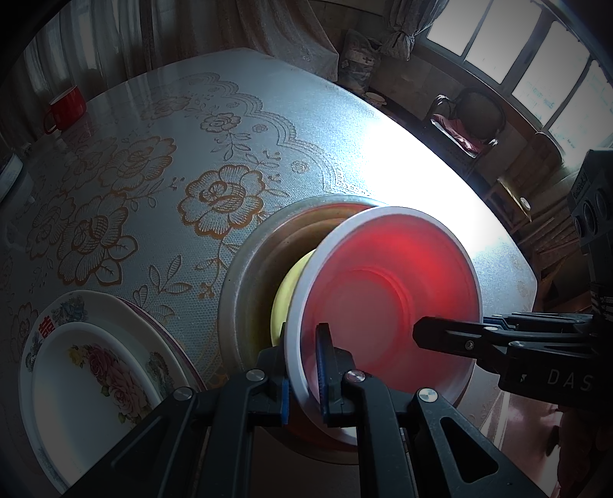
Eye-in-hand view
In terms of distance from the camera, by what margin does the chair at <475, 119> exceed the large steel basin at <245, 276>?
44.5 inches
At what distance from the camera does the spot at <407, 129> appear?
71.2 inches
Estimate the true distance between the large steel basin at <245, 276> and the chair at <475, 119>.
86.9 inches
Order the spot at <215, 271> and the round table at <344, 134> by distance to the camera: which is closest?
the spot at <215, 271>
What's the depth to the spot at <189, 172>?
8.6 inches
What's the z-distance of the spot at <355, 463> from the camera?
3.6 inches
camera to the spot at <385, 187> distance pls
10.0 inches
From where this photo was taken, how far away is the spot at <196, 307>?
6.5 inches
